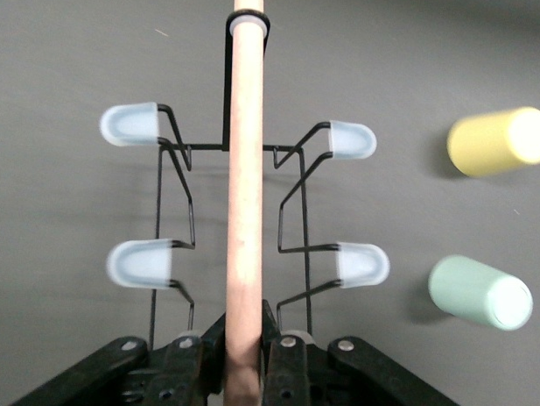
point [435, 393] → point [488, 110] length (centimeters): 45.7
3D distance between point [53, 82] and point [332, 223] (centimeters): 34.3
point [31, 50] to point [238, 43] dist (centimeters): 32.7
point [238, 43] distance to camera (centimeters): 14.7
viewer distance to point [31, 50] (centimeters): 35.6
